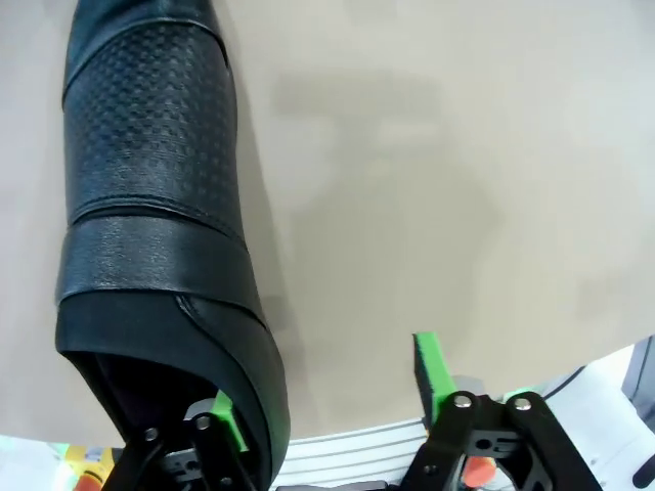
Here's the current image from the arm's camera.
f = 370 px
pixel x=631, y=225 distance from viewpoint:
8.0 in.
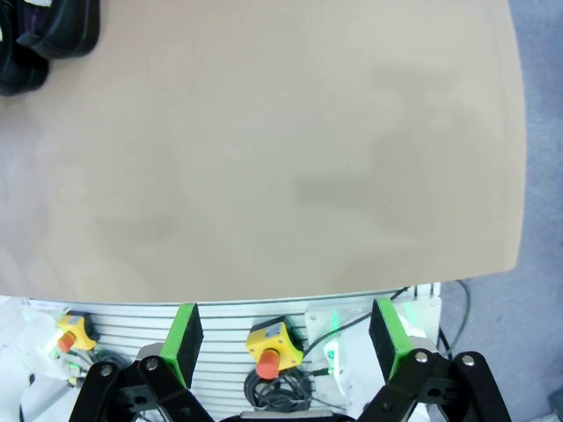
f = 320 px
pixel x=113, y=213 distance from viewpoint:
14.7 in.
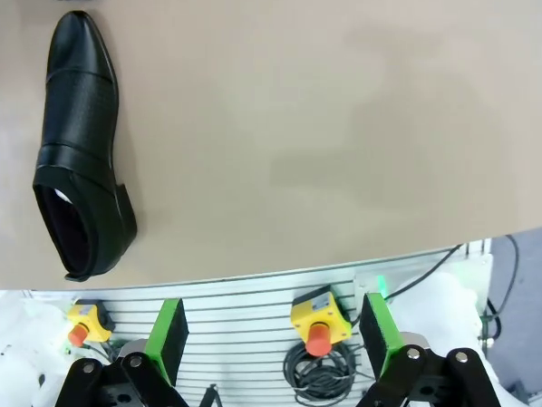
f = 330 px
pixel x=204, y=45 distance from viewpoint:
10.8 in.
